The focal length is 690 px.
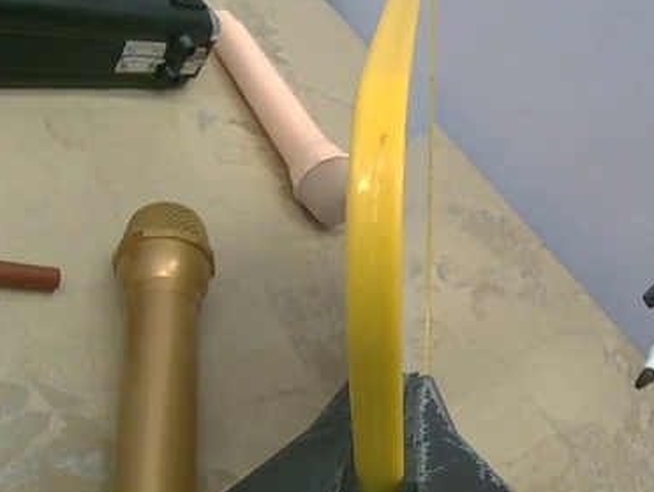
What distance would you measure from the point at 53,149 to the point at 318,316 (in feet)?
0.593

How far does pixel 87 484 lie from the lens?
0.963 ft

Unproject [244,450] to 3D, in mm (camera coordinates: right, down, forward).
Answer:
(-40, 100, 342)

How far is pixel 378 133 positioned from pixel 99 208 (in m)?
0.355

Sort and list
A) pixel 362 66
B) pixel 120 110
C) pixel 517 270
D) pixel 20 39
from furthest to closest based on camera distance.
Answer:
pixel 362 66, pixel 517 270, pixel 120 110, pixel 20 39

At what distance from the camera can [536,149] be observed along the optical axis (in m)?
0.741

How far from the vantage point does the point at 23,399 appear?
30.7 cm

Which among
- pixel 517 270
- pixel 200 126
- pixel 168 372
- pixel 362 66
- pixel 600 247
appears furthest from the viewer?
pixel 362 66

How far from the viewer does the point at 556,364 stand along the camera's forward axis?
1.823ft

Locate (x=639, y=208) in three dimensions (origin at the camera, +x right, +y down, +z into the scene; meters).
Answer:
(0.322, -0.039, 0.675)

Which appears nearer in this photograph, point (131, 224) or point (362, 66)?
point (131, 224)

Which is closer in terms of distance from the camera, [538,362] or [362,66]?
[538,362]

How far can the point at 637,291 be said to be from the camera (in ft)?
2.250

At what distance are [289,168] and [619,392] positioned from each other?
34.7 cm

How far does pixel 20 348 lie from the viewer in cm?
32.2

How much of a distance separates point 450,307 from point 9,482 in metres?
0.334

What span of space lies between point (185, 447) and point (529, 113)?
576mm

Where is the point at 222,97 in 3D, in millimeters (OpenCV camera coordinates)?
(-79, -115, 562)

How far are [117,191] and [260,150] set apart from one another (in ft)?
0.458

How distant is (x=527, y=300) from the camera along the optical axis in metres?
0.607

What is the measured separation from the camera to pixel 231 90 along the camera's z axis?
22.73 inches

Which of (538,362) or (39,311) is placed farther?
(538,362)

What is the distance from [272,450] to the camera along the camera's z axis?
35.0 cm
